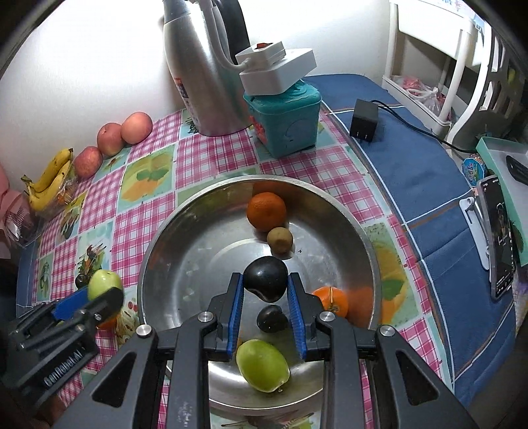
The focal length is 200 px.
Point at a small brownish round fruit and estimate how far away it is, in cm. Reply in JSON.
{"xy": [279, 237], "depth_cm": 18.9}
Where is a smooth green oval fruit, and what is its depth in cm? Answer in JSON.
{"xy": [264, 368], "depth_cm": 13.0}
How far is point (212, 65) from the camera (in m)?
0.20
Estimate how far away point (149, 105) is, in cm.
34.9
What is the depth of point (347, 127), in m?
0.28
